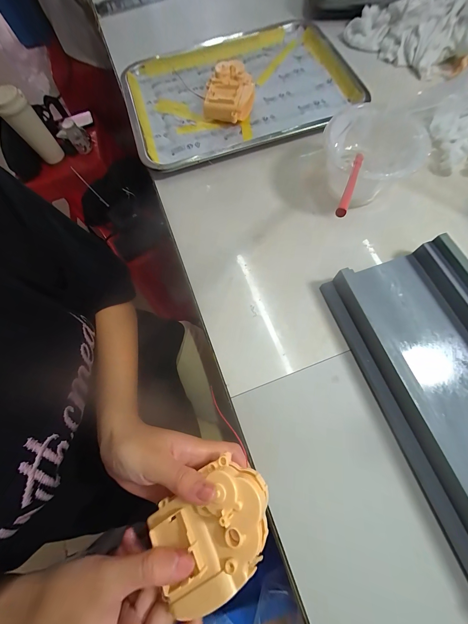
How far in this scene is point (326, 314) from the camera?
0.922 ft

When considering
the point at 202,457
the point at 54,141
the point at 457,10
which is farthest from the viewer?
the point at 54,141

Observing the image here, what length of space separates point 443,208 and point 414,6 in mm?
351

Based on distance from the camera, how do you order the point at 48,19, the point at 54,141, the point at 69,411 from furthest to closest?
the point at 48,19 > the point at 54,141 > the point at 69,411

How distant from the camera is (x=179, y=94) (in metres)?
0.403

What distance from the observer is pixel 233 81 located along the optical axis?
36.4 cm

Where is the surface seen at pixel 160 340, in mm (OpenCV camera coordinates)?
(-137, 54, 446)

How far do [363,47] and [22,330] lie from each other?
83.1cm

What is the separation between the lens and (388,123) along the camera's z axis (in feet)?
0.970

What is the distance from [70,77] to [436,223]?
1427 millimetres

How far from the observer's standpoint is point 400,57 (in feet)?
1.273

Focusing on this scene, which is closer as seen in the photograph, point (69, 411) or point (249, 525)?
point (249, 525)

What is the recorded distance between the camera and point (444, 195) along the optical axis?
0.328 m

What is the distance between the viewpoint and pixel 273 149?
1.183 ft

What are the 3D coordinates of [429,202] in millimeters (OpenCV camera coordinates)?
(267, -150, 327)

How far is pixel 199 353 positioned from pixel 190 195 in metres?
0.242

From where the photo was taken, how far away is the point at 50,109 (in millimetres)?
859

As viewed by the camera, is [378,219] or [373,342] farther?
[378,219]

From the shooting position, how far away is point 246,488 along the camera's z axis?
0.573 feet

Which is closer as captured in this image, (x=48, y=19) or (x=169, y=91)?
(x=169, y=91)

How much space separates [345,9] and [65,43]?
3.469 ft

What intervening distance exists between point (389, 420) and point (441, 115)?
0.409 meters

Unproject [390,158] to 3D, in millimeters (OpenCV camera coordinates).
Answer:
(211, -206, 321)
